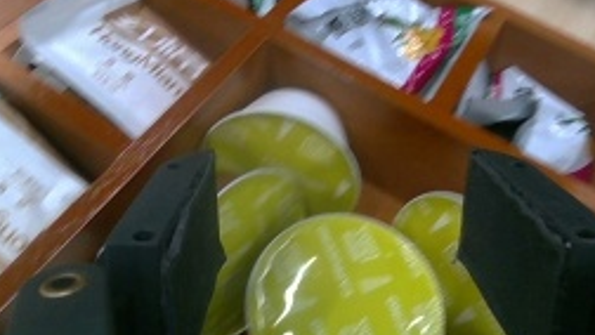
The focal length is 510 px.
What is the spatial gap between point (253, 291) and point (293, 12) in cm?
9.6

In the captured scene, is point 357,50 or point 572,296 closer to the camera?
point 572,296

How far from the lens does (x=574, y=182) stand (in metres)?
0.15

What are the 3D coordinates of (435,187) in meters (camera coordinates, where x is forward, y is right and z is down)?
(0.180, 0.048, 0.007)

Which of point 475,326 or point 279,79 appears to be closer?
point 475,326

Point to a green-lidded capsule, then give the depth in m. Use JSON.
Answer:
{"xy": [343, 307], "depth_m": 0.138}

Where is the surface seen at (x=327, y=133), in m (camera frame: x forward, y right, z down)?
(0.154, 0.009, -0.010)

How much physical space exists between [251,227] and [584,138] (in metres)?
0.12

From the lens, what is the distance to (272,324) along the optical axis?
0.442 ft

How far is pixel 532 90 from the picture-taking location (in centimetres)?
19.7

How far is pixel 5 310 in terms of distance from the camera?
0.12 meters

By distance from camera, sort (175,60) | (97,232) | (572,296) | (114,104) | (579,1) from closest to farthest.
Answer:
1. (572,296)
2. (97,232)
3. (114,104)
4. (175,60)
5. (579,1)

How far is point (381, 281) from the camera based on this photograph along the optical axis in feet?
0.47

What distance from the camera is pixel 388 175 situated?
18.9 centimetres

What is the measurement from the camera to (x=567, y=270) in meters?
0.07

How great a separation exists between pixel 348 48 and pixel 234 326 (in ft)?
0.34

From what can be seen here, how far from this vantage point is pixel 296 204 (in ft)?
0.52
